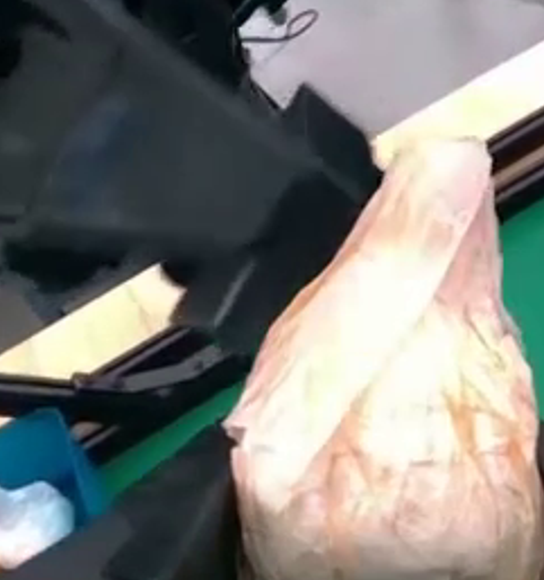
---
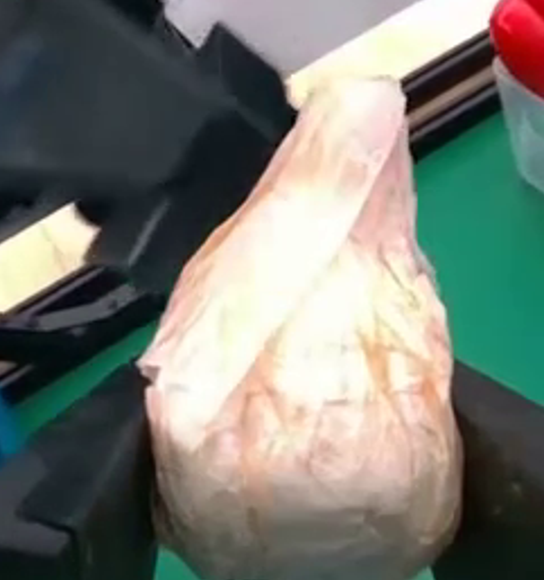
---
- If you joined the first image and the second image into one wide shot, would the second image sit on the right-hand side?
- yes
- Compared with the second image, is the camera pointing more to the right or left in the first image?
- left
